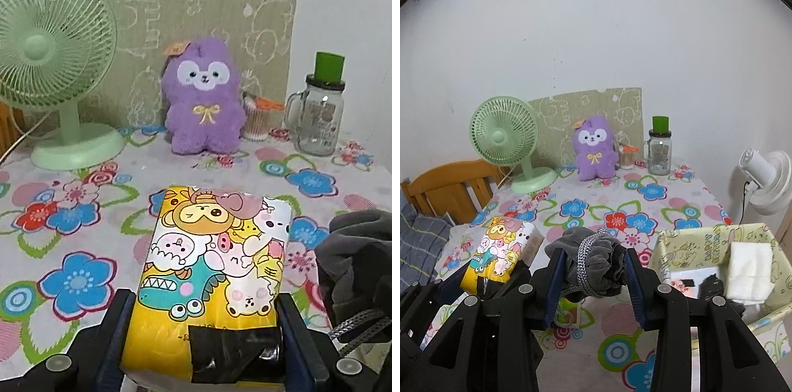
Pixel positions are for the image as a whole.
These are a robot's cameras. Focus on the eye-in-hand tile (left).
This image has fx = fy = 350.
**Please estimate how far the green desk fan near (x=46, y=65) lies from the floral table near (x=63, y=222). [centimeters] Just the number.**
21.4

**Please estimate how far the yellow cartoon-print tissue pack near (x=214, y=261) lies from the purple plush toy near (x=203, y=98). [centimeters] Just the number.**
49.2

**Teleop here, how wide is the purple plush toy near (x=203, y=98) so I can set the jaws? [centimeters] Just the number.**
13.1

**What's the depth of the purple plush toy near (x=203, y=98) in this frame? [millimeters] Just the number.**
563

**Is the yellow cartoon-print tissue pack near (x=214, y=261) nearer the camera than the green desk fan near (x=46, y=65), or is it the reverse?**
yellow cartoon-print tissue pack

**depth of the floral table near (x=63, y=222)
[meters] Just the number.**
0.422

